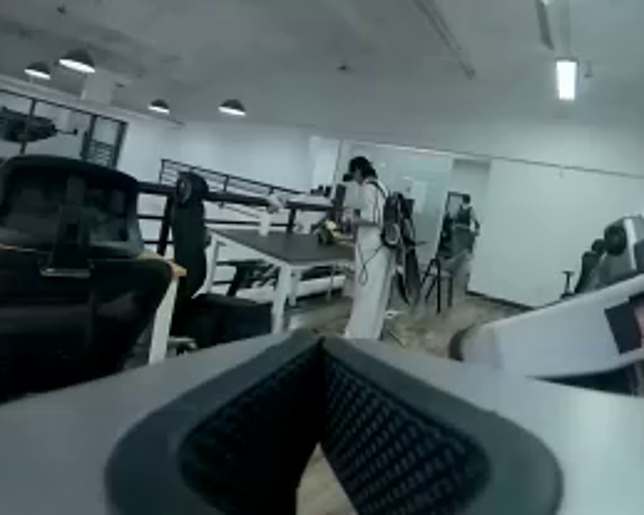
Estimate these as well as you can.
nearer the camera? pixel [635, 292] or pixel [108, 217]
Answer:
Pixel [635, 292]
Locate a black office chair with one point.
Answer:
[33, 294]
